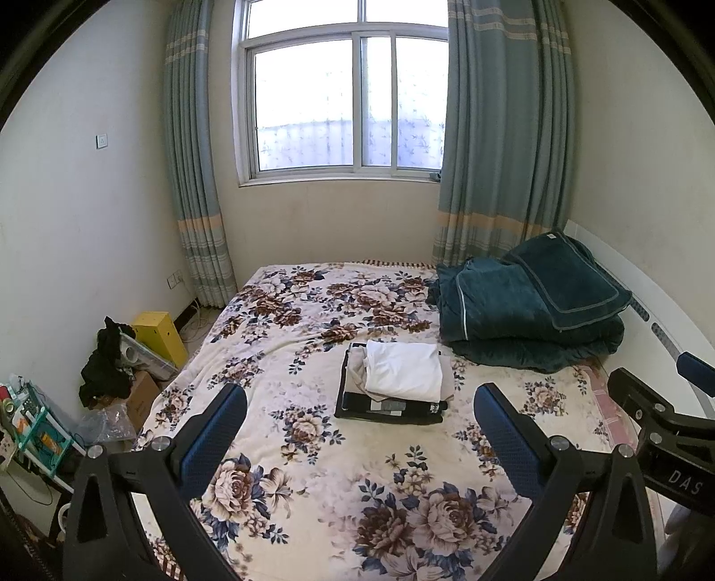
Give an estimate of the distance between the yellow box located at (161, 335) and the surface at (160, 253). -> 677 mm
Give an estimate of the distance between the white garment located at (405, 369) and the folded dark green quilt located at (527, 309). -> 535 mm
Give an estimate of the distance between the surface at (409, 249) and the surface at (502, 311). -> 984 mm
